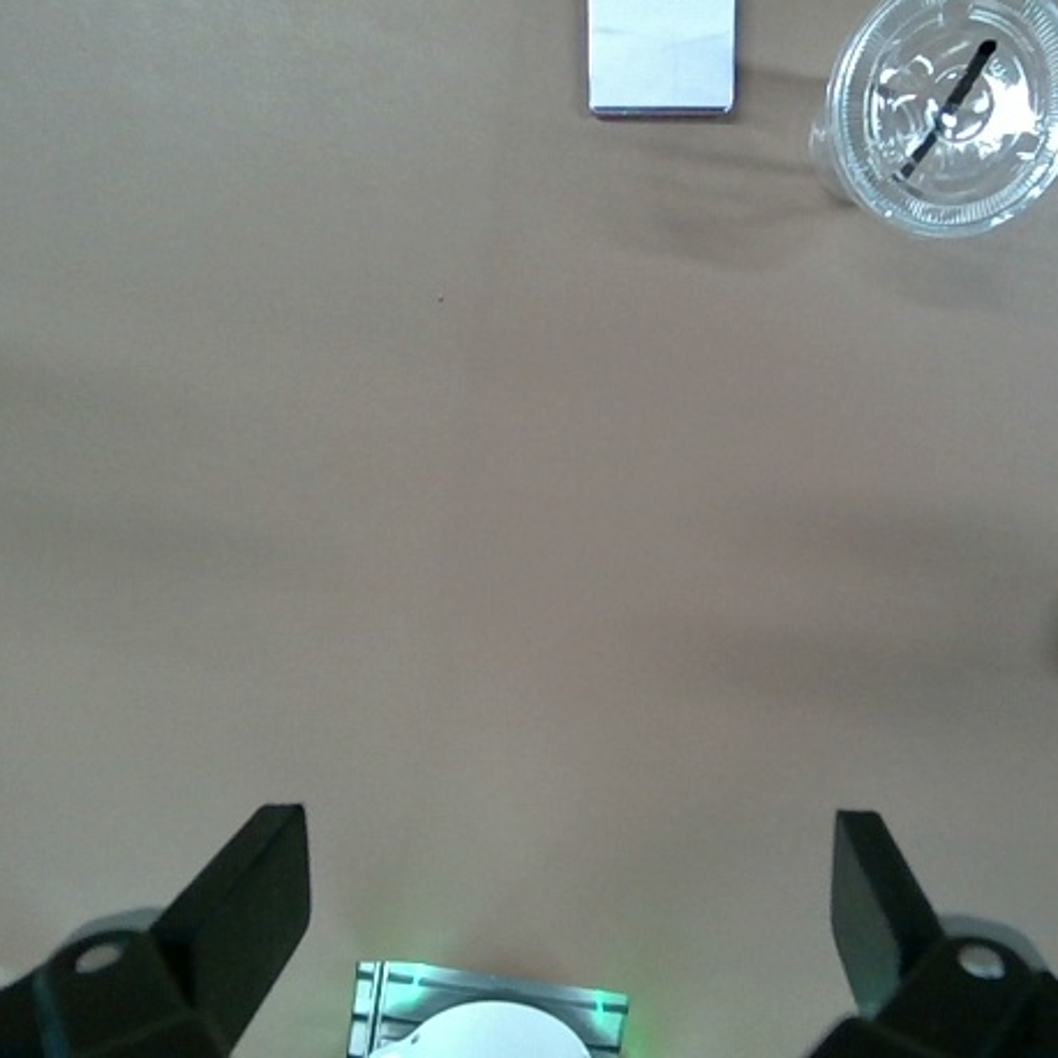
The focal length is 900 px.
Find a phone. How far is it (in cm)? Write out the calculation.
Position in the image: (659, 31)
Edge pixels: (587, 33), (735, 33)
Size in the image = 735 - 587 = 148 px
Real size ≈ 7.5 cm
Depth = focal length × real size / size in the image = 900 × 7.5 / 148 = 45.6 cm
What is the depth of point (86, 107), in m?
0.468
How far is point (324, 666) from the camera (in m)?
0.565
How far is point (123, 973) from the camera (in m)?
0.104
